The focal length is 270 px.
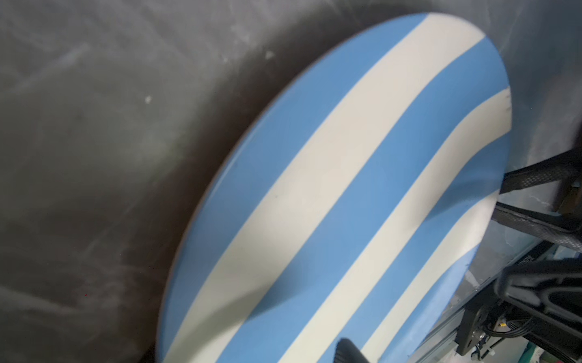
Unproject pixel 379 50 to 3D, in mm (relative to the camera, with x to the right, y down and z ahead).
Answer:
(26, -37, 89)

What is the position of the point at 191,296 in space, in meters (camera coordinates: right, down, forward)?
(-0.029, 0.031, 0.073)

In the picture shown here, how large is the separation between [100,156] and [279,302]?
0.07m

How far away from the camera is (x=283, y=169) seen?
84mm

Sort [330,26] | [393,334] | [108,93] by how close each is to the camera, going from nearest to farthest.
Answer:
1. [108,93]
2. [330,26]
3. [393,334]

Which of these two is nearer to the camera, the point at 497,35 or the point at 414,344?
the point at 497,35

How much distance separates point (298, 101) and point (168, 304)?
6.4 centimetres

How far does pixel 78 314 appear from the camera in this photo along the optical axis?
0.219 feet

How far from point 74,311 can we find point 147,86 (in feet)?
0.20

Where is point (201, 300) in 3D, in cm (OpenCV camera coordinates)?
(-2.7, 3.3, 7.6)

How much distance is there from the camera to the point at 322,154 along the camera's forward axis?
0.09 m

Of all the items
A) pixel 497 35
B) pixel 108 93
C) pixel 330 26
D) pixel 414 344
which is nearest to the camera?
pixel 108 93

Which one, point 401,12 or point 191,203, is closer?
point 191,203

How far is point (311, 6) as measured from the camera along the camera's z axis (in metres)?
0.08

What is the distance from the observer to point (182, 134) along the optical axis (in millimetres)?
71

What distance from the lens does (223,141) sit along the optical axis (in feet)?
0.26

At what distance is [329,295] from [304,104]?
0.258ft

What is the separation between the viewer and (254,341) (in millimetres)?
97

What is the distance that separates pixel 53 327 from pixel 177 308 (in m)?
0.03

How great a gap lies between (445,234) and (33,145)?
19.0 cm

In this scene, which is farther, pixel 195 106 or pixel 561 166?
pixel 561 166

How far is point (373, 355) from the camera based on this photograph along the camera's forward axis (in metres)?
0.17

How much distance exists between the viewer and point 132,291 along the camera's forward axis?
0.07 meters
